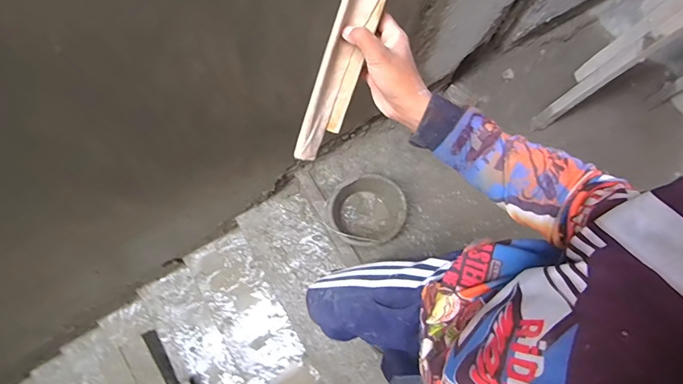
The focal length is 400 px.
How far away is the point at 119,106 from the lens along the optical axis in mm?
692

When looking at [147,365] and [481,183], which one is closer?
[481,183]

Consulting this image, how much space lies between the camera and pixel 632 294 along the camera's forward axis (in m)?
0.21

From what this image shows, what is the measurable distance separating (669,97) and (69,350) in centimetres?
313.8

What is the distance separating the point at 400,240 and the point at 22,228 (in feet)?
4.02

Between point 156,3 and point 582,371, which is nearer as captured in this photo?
point 582,371

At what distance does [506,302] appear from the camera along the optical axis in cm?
32.6

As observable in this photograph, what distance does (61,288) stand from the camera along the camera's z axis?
1623 mm

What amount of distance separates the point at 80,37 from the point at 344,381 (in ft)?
4.49

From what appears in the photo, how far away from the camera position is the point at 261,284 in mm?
1720

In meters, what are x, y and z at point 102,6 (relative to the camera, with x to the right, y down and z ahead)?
(-0.311, -0.241, 0.517)

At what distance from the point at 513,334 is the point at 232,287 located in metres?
1.59

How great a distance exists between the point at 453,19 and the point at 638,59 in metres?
0.54

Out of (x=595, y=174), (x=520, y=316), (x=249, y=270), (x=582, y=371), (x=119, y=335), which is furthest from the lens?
(x=119, y=335)

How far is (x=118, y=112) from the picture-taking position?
2.311ft

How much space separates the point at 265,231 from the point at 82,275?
2.595ft

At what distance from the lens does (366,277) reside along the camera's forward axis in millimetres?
715

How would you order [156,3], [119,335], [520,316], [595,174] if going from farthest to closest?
1. [119,335]
2. [156,3]
3. [595,174]
4. [520,316]

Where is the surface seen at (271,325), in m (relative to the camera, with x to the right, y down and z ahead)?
(-0.294, 0.566, 1.676)

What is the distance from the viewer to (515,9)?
1.34 m

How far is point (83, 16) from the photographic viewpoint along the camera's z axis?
1.676 ft

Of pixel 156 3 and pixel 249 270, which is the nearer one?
pixel 156 3

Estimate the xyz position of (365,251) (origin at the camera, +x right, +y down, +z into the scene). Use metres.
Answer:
(0.087, 0.218, 1.443)
